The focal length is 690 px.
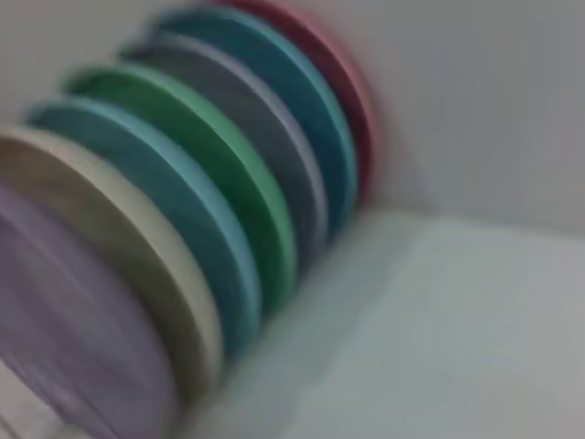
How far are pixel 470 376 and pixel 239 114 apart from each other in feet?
0.653

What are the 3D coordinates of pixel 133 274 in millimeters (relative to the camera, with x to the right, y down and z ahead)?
(-79, 27, 350)

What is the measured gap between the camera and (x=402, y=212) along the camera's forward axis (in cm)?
52.6

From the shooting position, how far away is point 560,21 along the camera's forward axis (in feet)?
1.142

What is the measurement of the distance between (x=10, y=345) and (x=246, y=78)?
227 mm

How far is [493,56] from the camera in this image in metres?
0.378

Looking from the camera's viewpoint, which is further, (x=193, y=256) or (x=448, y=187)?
(x=448, y=187)

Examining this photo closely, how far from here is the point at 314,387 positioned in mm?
423

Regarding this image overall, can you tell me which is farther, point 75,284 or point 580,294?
point 580,294

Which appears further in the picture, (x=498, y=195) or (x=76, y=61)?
(x=76, y=61)

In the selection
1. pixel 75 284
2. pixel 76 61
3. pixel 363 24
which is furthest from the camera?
pixel 76 61

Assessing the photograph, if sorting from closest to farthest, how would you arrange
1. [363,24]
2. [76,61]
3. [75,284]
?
[75,284] → [363,24] → [76,61]

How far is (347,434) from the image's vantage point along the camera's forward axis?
1.266 feet

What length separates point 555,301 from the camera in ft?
1.358

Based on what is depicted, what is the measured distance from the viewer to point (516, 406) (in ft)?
1.191

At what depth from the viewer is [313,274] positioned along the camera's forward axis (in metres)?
0.517

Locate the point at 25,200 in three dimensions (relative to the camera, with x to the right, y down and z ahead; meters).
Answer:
(-0.130, -0.009, 0.348)

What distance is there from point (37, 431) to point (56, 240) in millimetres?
206

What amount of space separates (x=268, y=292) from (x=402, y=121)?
0.458 ft

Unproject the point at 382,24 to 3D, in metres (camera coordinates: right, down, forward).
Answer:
(0.052, -0.113, 0.403)

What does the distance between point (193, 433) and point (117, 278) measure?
0.441ft

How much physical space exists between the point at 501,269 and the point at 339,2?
19.8cm

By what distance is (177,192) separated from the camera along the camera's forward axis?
0.356 m
